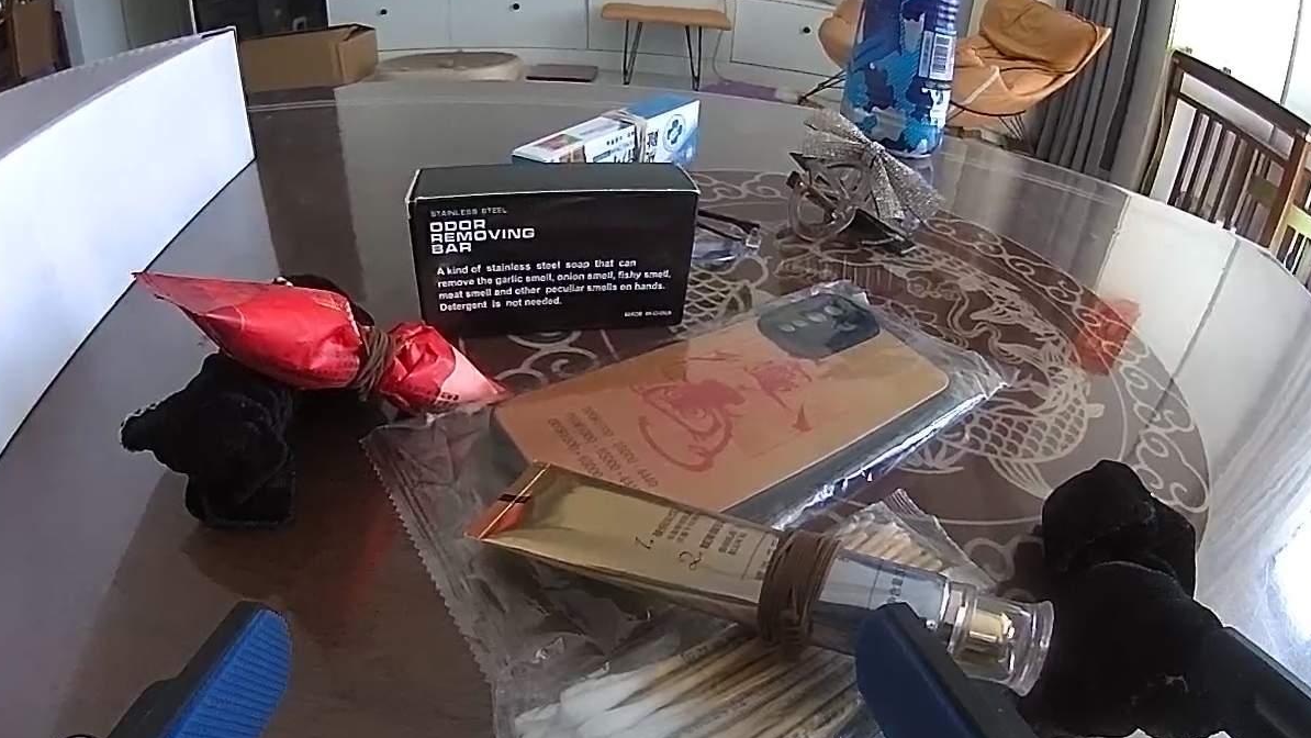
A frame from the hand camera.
depth from camera, the gold tube vs the black box at (x=552, y=252): closer
To reach the horizontal middle of the picture, the red wrapped packet must slide right.
Carrying the red wrapped packet to the gold tube means a horizontal move to the right in the frame.
Which way the red wrapped packet moves to reach the black box at (x=552, y=252), left or right in the image: right.
Looking at the image, the red wrapped packet is positioned relative to the gold tube in this vertical direction: up.
In this shot, the vertical image direction of the black box at (x=552, y=252) with respect to the gold tube is up.
